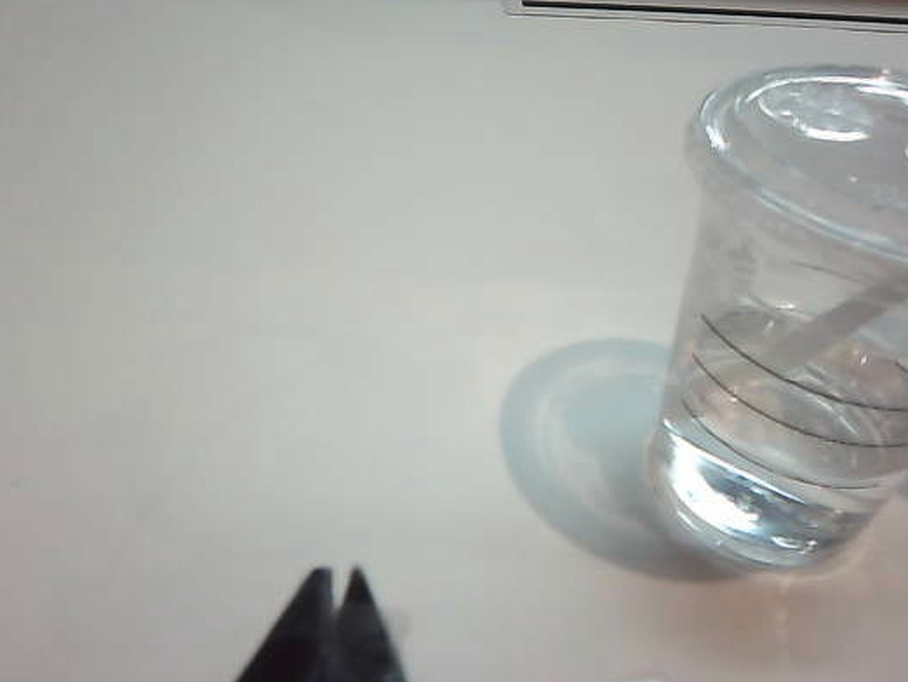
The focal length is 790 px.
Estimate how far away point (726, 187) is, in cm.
17.5
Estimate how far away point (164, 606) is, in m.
0.219
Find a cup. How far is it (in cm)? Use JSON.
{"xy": [811, 390], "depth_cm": 18.6}
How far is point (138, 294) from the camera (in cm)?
32.2
